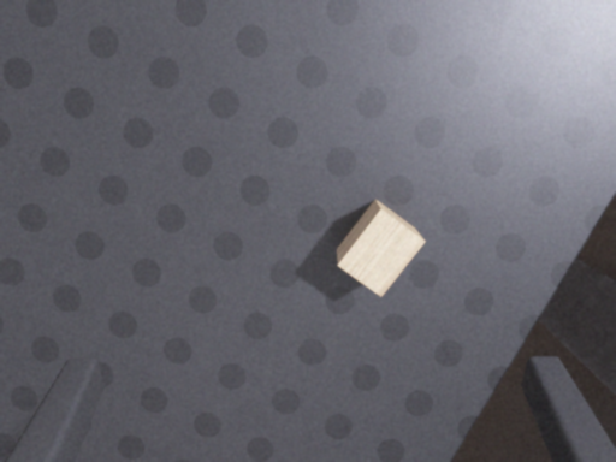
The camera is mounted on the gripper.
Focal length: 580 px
| measured depth of the block located at [378, 248] | 328 millimetres |
| the spot at pixel [137, 41] range from camera | 347 millimetres |
| the spot at pixel [172, 416] z-depth | 395 millimetres |
| the spot at pixel [292, 6] camera range | 340 millimetres |
| the spot at pixel [142, 292] distance from viewpoint | 378 millimetres |
